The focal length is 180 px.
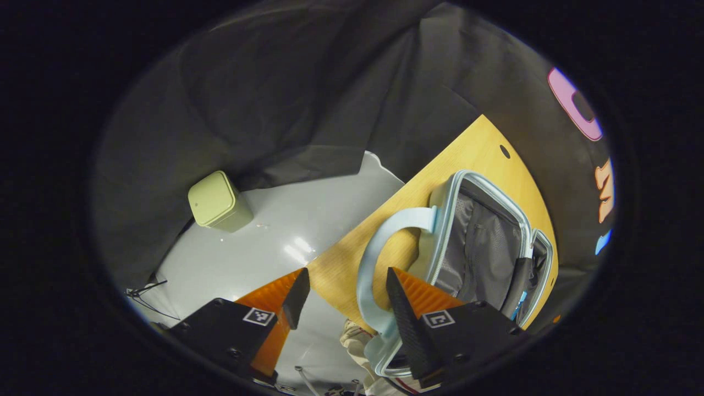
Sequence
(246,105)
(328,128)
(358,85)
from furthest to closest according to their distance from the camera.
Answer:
(328,128)
(358,85)
(246,105)

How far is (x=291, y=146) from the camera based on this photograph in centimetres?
66.5

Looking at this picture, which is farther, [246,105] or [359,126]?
[359,126]

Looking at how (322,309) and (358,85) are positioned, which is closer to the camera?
(358,85)

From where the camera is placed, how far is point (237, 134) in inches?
14.99

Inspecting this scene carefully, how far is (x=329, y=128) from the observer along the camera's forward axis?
0.688 meters

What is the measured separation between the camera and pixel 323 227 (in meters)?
0.882

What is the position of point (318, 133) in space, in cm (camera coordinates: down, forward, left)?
(-32.9, 70.0, 14.4)

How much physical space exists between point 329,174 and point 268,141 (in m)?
0.467

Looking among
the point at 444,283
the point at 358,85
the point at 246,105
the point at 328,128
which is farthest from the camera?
the point at 328,128

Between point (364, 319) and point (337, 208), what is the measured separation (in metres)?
0.841

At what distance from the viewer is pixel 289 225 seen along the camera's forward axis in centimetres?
84.1

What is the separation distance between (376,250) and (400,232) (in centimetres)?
7.5

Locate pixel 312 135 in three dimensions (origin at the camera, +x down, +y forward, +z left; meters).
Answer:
(-0.320, 0.696, 0.169)

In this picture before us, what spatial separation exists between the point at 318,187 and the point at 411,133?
0.591 m

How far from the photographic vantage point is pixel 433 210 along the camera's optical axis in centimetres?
17.2

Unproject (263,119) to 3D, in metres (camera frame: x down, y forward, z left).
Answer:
(-0.262, 0.400, 0.250)

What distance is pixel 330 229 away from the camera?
89.0 cm

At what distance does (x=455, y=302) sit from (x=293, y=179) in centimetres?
90.5

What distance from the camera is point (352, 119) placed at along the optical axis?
679 millimetres

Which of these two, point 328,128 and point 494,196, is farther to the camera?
point 328,128

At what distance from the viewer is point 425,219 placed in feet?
0.543

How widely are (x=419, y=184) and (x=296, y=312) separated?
0.224 meters
